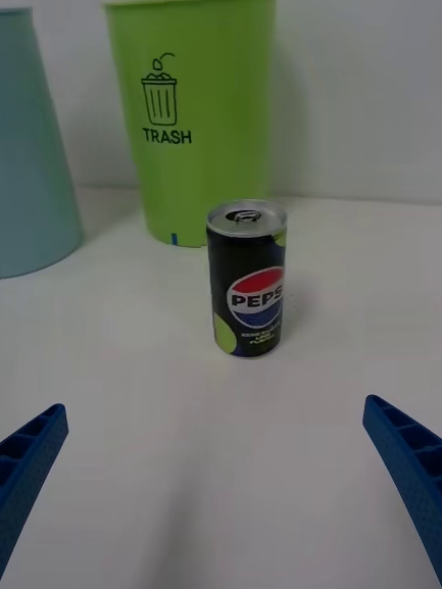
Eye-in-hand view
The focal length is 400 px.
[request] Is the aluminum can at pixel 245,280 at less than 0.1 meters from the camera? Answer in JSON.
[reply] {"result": false}
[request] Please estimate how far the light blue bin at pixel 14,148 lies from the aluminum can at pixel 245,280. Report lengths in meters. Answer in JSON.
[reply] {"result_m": 0.252}
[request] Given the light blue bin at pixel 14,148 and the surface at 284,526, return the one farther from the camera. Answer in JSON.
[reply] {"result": "light blue bin at pixel 14,148"}
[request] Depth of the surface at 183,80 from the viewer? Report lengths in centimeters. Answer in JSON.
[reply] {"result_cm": 33.9}
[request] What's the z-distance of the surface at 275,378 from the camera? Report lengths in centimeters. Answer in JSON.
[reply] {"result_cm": 28.0}
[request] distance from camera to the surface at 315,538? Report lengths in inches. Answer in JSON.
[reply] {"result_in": 7.6}
